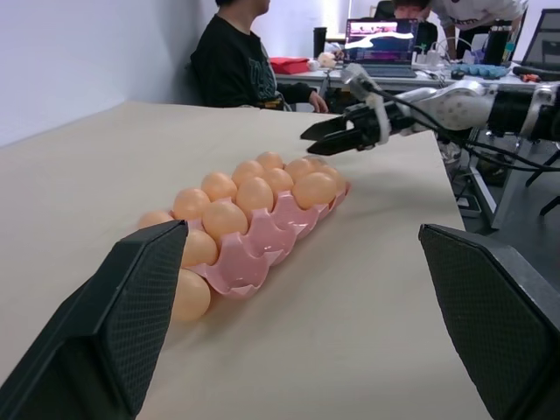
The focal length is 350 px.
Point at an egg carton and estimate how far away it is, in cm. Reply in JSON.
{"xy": [248, 255], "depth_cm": 26.9}
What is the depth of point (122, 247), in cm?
7.5
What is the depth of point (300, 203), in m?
0.345
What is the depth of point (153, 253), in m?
0.076
